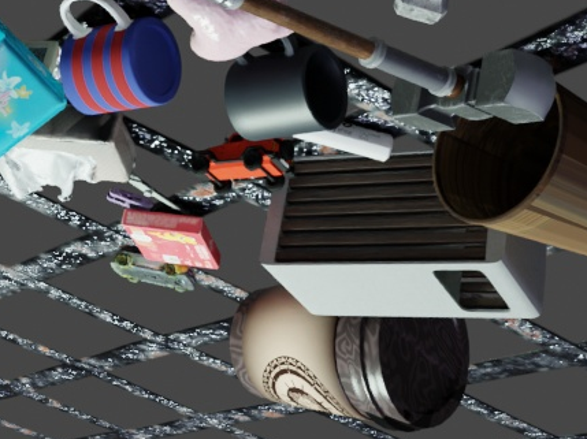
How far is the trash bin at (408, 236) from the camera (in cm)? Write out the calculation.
Edge pixels: (263, 245), (547, 252)
Actual size ≈ 26.5 cm
Apparent size = √((547 - 263)² + (252 - 245)²) = 284 px
Focal length ≈ 1260 px
Depth = focal length · actual size / apparent size = 1260 · 26.5 / 284 = 117.6 cm
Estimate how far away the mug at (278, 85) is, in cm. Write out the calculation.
Edge pixels: (223, 92), (348, 92)
Actual size ≈ 10.3 cm
Apparent size = 348 - 223 = 125 px
Depth = focal length · actual size / apparent size = 1260 · 10.3 / 125 = 103.8 cm
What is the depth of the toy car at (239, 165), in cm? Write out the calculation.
Edge pixels: (197, 164), (291, 156)
Actual size ≈ 9.0 cm
Apparent size = √((291 - 197)² + (164 - 156)²) = 94 px
Depth = focal length · actual size / apparent size = 1260 · 9.0 / 94 = 120.6 cm
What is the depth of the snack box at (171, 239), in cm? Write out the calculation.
Edge pixels: (125, 232), (215, 243)
Actual size ≈ 10.1 cm
Apparent size = √((215 - 125)² + (243 - 232)²) = 91 px
Depth = focal length · actual size / apparent size = 1260 · 10.1 / 91 = 139.8 cm
